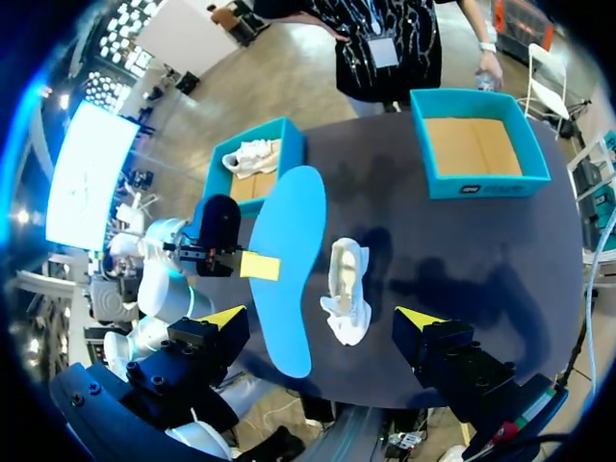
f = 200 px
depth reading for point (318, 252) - 0.188 m
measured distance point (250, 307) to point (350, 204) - 0.509 m
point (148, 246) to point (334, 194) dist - 0.527 m
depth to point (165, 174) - 2.950 m
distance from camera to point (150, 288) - 0.260 m
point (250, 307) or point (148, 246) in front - point (148, 246)
